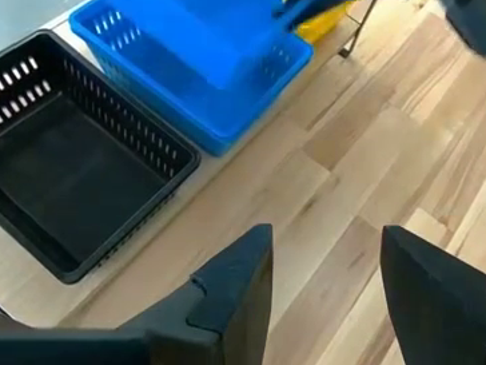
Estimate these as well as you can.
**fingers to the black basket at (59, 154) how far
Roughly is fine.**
32 centimetres.

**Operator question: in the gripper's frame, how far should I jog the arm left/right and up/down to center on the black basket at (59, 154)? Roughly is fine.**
Left by 21 centimetres; down by 5 centimetres.

